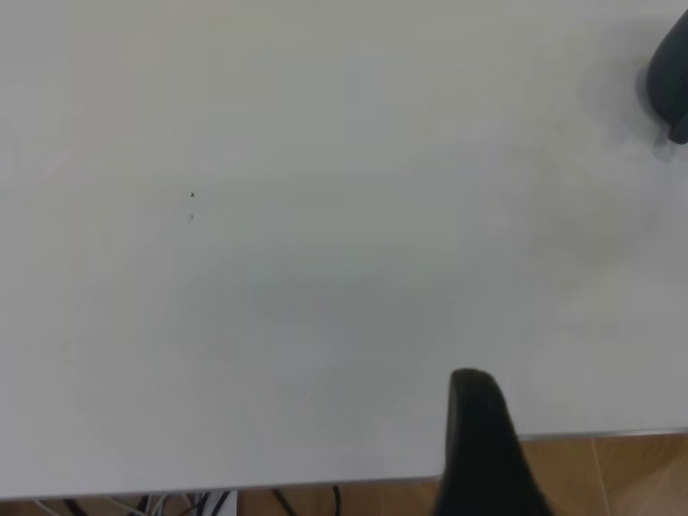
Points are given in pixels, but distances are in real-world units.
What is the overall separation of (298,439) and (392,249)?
0.166m

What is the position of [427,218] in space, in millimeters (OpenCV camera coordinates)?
(63, -39, 544)

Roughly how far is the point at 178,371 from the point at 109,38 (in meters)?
0.339

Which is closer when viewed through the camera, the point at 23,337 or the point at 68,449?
the point at 68,449

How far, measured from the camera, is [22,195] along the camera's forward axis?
1.804 ft

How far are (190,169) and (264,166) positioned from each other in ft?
0.206

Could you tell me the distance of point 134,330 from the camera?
499 mm

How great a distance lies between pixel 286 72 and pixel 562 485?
1.441 m

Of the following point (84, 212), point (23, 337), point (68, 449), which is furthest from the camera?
point (84, 212)

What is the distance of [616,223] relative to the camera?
54.3 centimetres

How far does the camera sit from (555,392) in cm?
48.1

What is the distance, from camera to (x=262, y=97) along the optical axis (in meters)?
0.597

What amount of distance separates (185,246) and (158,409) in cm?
13.1

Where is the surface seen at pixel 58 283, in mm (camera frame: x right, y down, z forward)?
(-227, 14, 516)

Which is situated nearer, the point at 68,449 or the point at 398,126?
the point at 68,449

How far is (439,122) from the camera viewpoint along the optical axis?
1.925 feet

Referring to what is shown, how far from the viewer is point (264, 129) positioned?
1.909 ft

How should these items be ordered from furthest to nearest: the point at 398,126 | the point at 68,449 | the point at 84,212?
the point at 398,126
the point at 84,212
the point at 68,449

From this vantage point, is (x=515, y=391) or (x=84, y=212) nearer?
(x=515, y=391)

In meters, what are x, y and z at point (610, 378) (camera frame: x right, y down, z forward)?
(0.189, 0.083, 0.486)

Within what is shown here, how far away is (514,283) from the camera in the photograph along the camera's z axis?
519mm

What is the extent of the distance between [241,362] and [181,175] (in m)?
0.176

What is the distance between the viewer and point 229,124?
1.915 ft
